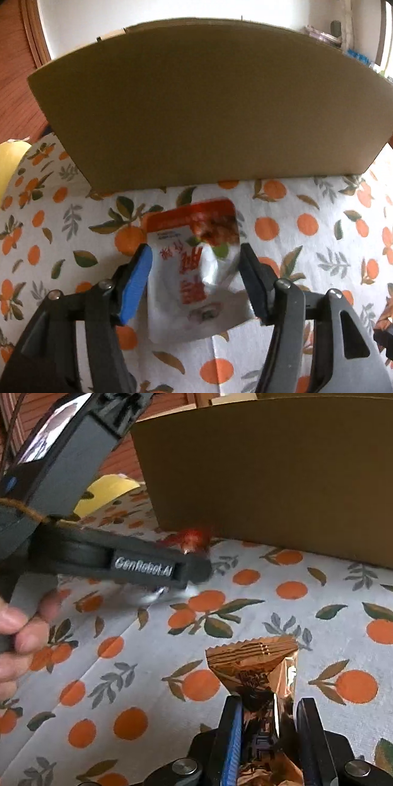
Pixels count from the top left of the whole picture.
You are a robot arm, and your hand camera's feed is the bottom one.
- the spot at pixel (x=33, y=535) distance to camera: 12.4 centimetres
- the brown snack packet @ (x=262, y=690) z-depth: 10.3 centimetres
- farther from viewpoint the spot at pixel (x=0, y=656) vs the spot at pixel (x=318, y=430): the spot at pixel (x=318, y=430)
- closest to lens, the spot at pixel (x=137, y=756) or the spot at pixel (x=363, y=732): the spot at pixel (x=363, y=732)
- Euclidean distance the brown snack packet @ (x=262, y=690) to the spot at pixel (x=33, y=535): 11.1 centimetres
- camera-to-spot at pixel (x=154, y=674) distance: 18.1 centimetres
